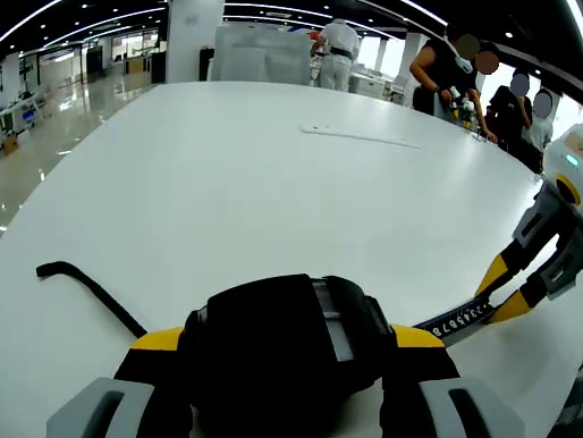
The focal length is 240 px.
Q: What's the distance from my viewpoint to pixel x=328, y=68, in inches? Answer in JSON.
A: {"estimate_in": 84.8}
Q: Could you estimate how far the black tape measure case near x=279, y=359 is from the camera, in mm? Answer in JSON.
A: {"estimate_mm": 63}
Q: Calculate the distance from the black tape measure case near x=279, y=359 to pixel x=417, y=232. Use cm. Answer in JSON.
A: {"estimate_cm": 23.8}
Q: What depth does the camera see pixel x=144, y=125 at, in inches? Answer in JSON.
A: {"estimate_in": 15.5}
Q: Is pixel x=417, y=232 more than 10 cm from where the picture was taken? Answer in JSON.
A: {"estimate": true}
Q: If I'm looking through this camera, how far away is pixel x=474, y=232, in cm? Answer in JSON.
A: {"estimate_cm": 27.0}
